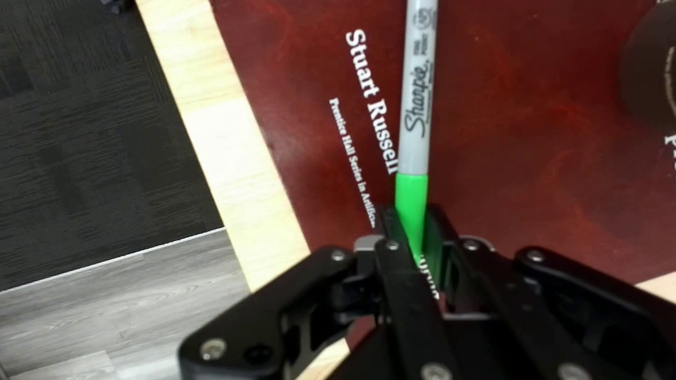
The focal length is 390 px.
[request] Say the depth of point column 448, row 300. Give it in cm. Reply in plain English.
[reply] Seen from the camera, point column 448, row 300 lies at a depth of 13.5 centimetres.
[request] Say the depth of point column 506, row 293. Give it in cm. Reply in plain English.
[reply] Seen from the camera, point column 506, row 293 lies at a depth of 9.6 centimetres.
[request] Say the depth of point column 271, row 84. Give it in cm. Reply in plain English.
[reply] Seen from the camera, point column 271, row 84 lies at a depth of 16.9 centimetres.
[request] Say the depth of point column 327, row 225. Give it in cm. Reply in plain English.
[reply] Seen from the camera, point column 327, row 225 lies at a depth of 18.8 centimetres.
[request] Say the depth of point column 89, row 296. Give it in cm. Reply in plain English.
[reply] Seen from the camera, point column 89, row 296 lies at a depth of 123.4 centimetres.
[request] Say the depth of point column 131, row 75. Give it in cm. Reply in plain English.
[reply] Seen from the camera, point column 131, row 75 lies at a depth of 103.9 centimetres.
